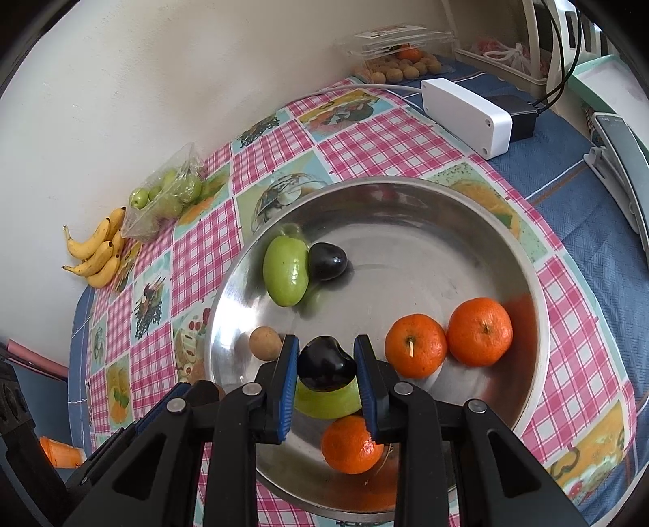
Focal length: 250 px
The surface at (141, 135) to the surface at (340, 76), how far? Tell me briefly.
About 38.9 cm apart.
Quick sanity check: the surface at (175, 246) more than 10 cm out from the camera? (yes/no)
yes
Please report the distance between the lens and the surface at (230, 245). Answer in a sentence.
It's about 26.1 cm away.
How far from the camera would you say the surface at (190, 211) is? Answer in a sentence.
The depth is 33.5 cm.
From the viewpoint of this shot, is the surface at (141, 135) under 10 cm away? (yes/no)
no
